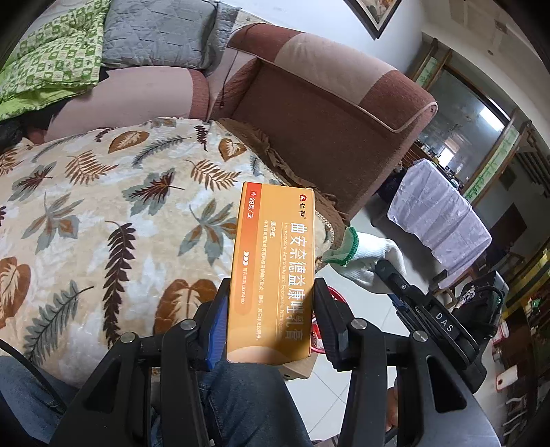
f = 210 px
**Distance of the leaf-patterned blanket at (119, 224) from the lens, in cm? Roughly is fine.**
Maybe 33 cm.

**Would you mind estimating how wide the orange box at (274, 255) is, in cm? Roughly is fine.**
My estimate is 4 cm.

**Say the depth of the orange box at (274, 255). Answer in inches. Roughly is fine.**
That's 4 in.

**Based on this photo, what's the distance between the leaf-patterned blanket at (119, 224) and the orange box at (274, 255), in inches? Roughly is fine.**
Approximately 15 in.

